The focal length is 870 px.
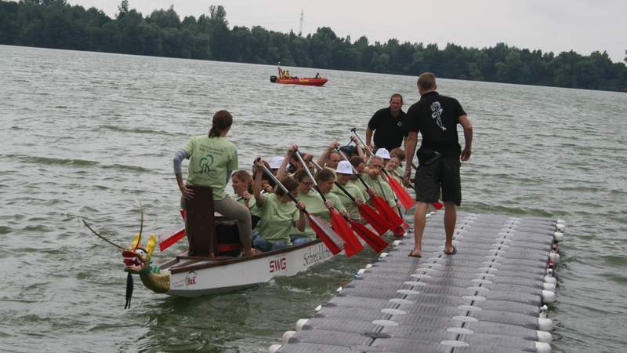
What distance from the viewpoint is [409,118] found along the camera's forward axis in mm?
10227

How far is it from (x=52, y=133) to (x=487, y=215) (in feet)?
55.2

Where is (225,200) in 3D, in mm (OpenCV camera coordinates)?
(-984, 267, 9703)

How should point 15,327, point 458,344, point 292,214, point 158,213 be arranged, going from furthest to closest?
point 158,213 > point 292,214 > point 15,327 > point 458,344

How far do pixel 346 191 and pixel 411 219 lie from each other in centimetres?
449

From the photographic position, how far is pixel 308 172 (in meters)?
11.6

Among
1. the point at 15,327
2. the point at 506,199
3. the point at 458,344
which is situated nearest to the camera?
the point at 458,344

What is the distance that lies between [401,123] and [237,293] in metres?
6.21

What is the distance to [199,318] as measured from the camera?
968 cm

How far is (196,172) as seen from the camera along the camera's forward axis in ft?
31.2

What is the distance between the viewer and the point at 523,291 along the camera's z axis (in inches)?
370

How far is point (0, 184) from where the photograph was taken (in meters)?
17.6

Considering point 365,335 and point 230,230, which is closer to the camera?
point 365,335

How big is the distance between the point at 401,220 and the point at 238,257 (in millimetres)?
3862

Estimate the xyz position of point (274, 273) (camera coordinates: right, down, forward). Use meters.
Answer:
(-0.49, 1.21, 10.89)

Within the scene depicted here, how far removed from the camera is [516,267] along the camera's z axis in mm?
10594

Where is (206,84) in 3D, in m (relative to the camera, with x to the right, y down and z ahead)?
(-8.69, -7.48, 70.69)

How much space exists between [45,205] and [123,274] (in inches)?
201

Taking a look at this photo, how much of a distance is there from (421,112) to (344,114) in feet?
122

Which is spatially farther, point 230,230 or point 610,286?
point 610,286

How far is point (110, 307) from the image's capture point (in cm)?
1015

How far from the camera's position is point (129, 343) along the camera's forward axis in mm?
8992

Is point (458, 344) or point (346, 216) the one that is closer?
point (458, 344)
